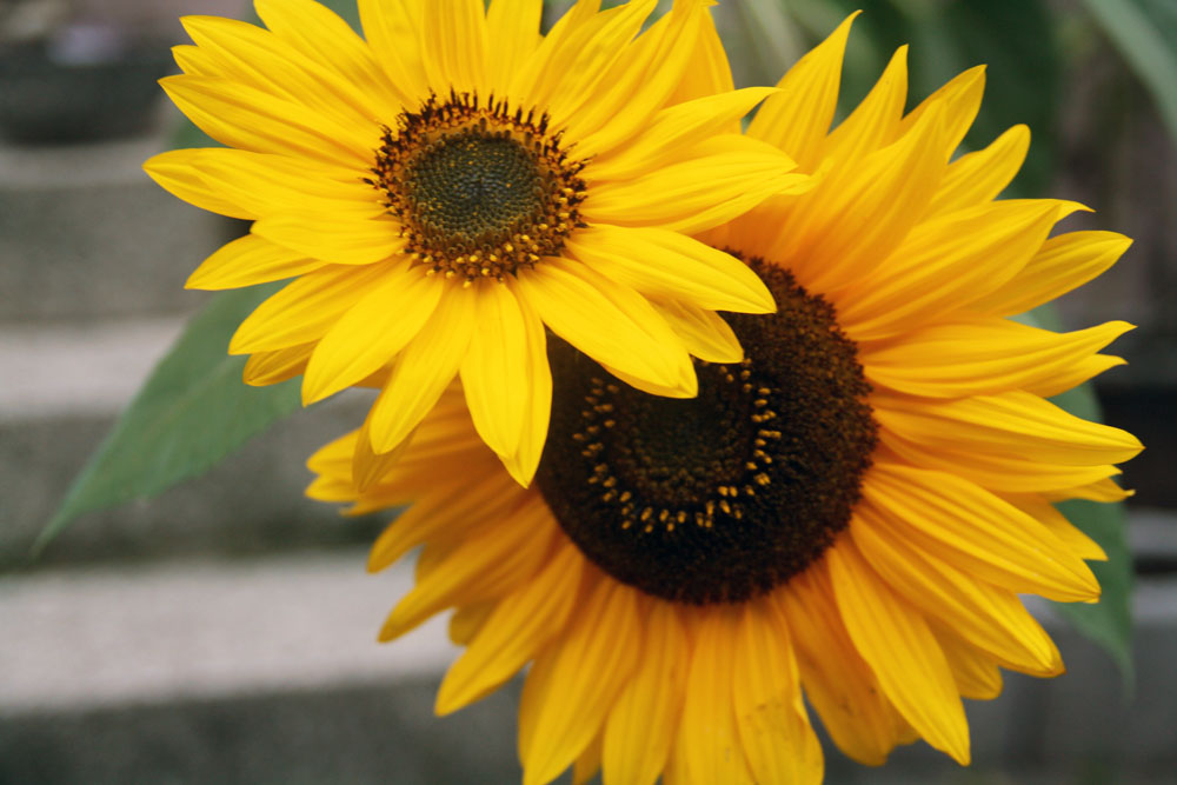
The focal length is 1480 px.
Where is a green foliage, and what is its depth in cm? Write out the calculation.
Location: (180, 416)
Edges: (39, 550), (272, 286)
Apparent size = √((272 − 39)² + (550 − 286)²) = 352 px
Actual size ≈ 9.8 cm
Distance = focal length × actual size / apparent size = 1480 × 9.8 / 352 = 41.2 cm
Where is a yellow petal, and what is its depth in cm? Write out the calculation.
Location: (982, 358)
Edges: (864, 367), (1130, 327)
Apparent size = √((1130 − 864)² + (367 − 327)²) = 269 px
Actual size ≈ 6.1 cm
Distance = focal length × actual size / apparent size = 1480 × 6.1 / 269 = 33.6 cm
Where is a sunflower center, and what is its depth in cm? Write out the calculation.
Location: (716, 458)
Edges: (565, 529), (869, 387)
Apparent size = √((869 − 565)² + (529 − 387)²) = 336 px
Actual size ≈ 8.3 cm
Distance = focal length × actual size / apparent size = 1480 × 8.3 / 336 = 36.6 cm
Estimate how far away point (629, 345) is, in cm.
29.4
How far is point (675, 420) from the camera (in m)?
0.367
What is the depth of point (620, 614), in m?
0.398
